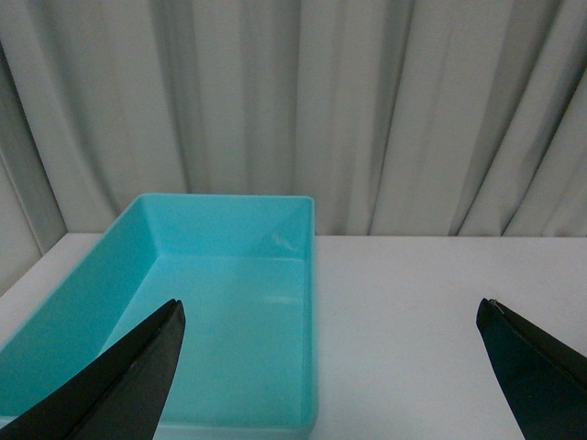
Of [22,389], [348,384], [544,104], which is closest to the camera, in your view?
[22,389]

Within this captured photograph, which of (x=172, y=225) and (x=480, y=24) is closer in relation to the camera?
(x=480, y=24)

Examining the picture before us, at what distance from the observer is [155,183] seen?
530mm

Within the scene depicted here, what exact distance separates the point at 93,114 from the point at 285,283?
0.347 m

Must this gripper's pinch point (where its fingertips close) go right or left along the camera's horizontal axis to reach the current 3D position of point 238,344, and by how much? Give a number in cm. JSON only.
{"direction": "left", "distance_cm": 7.0}

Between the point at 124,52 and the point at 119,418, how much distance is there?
18.41 inches

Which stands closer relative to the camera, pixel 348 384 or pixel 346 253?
pixel 348 384

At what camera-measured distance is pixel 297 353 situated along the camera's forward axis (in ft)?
1.307

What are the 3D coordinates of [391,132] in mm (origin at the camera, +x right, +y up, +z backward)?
(133, 127, -498)

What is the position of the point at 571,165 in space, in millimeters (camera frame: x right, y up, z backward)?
(400, 86, -520)

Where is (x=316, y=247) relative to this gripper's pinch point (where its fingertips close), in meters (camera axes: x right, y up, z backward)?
(0.029, -0.015, -0.482)

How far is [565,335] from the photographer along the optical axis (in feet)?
1.425

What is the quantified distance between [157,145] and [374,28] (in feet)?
1.033

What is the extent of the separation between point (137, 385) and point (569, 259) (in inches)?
26.47

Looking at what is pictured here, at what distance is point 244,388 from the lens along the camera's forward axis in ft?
1.189

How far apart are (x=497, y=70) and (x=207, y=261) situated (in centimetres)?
46.7

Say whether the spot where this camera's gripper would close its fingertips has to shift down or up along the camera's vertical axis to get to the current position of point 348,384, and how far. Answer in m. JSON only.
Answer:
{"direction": "down", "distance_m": 0.141}

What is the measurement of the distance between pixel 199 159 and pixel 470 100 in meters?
0.375

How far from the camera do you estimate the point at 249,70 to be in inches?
18.01

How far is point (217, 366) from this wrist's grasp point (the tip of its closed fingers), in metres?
0.321

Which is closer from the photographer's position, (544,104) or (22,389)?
(22,389)

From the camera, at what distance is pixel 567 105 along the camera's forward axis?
0.489 m

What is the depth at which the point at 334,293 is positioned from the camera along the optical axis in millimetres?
492

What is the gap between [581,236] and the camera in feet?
2.026

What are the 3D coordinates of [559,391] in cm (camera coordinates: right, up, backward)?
(5.5, -3.4, -7.5)

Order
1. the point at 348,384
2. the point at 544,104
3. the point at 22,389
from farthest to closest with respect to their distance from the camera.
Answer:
the point at 544,104
the point at 348,384
the point at 22,389

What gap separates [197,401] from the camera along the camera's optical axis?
349mm
